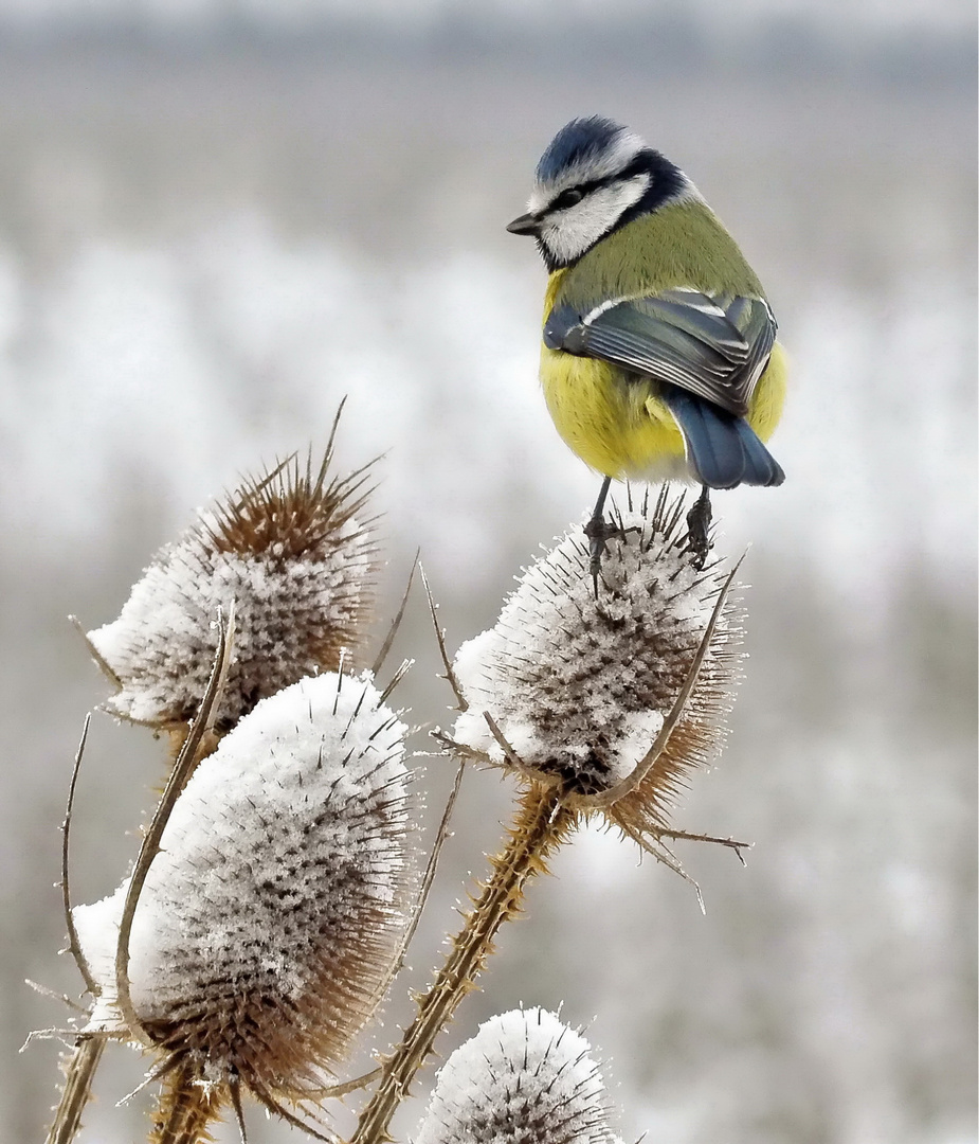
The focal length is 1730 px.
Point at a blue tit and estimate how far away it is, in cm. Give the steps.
Location: (651, 325)
Edges: (582, 119), (703, 561)
Size in the image = √((703 - 582)² + (561 - 119)²) = 458 px
Physical size ≈ 9.2 cm
Depth = focal length × physical size / size in the image = 1730 × 9.2 / 458 = 34.8 cm
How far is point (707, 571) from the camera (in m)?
0.293
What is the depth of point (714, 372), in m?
0.322
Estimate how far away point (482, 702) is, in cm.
29.1
